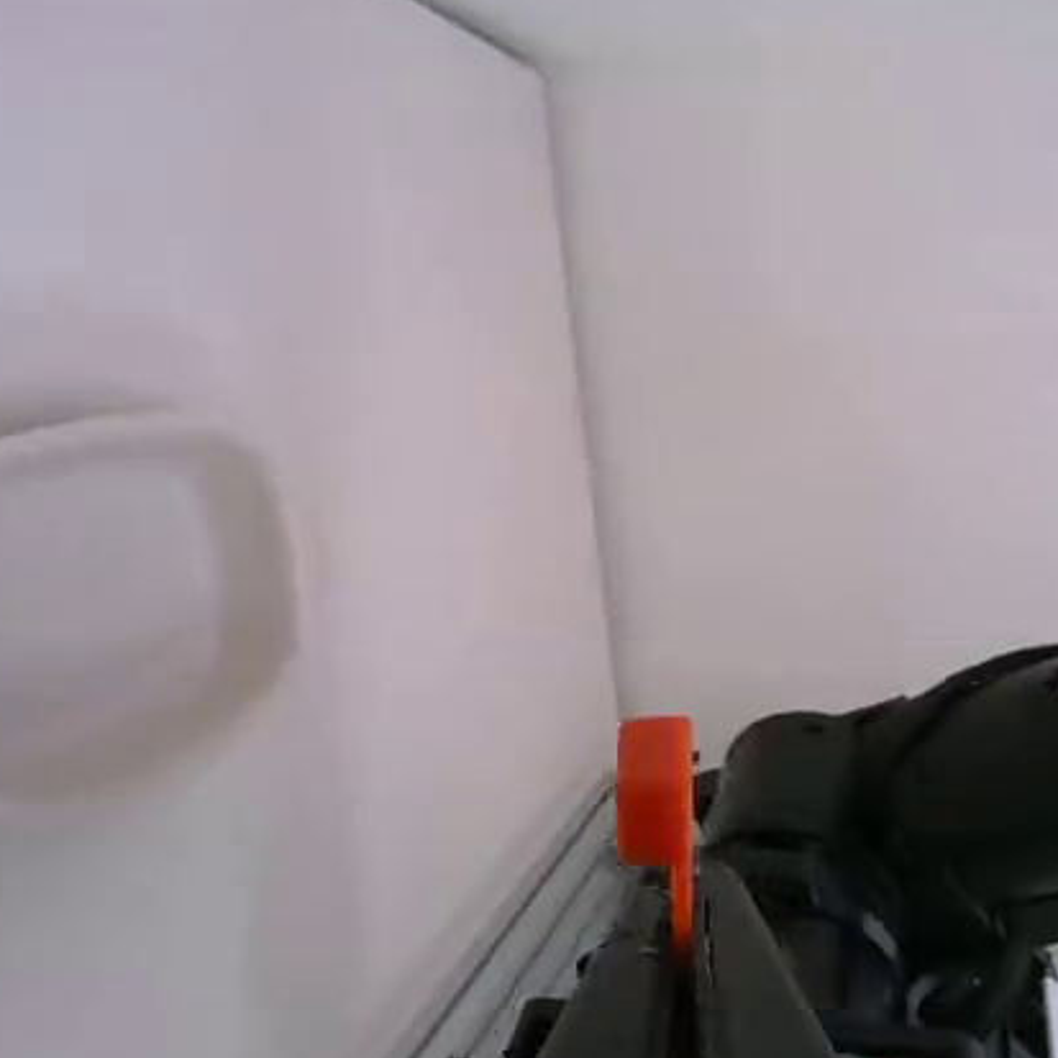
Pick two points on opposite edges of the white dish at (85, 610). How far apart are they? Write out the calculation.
True size ≈ 14.3 cm
Edges: (25, 433), (106, 798)
Apparent size = √((106 - 25)² + (798 - 433)²) = 374 px
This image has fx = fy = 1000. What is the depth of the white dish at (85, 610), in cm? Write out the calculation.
Distance from the camera = focal length × true size / apparent size = 1000 × 14.3 / 374 = 38.2 cm
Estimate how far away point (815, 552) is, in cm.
96.3
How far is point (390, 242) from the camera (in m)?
0.67
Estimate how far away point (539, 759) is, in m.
0.86
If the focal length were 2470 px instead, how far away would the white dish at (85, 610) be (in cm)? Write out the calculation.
Distance from the camera = focal length × true size / apparent size = 2470 × 14.3 / 374 = 94.4 cm
